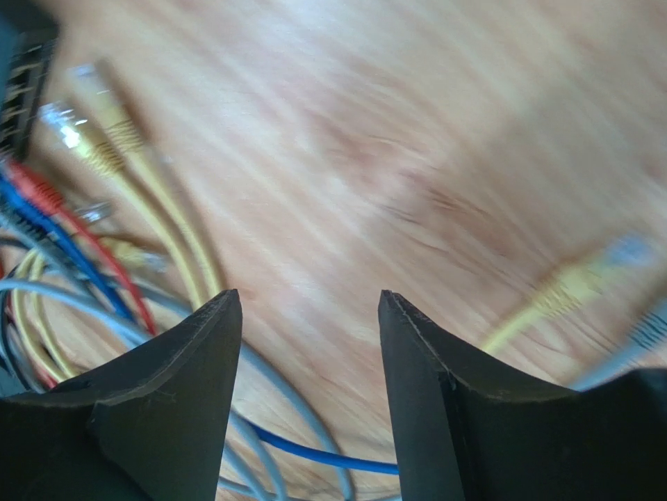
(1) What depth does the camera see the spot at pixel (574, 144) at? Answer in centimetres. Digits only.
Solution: 15.4
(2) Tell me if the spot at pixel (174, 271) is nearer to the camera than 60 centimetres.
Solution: Yes.
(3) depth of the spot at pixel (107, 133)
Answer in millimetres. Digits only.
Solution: 220
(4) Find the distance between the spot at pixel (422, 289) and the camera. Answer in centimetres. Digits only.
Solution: 20.3
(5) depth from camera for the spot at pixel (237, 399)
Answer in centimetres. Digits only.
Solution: 29.7
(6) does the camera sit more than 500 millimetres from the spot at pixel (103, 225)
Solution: No.
